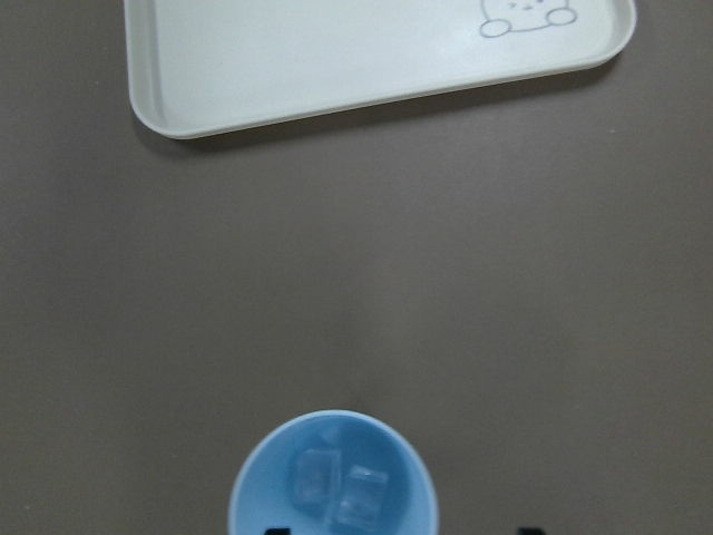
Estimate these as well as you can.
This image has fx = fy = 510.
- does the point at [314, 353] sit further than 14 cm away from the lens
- Yes.
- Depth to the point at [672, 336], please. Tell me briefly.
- Around 27.6 cm.
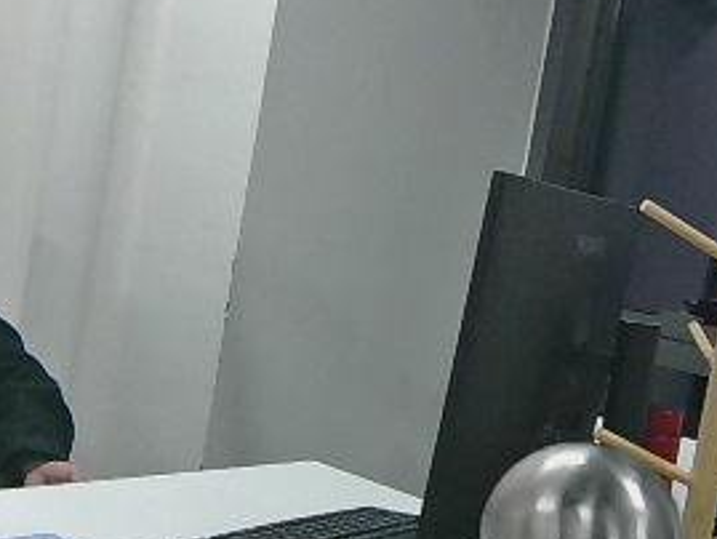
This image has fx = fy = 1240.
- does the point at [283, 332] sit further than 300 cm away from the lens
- No.
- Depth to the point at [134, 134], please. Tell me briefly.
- Around 255.3 cm.
